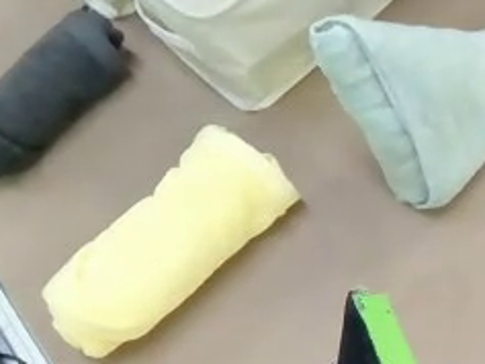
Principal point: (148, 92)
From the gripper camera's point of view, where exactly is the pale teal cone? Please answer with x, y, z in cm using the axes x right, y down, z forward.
20.0, 0.5, 50.1
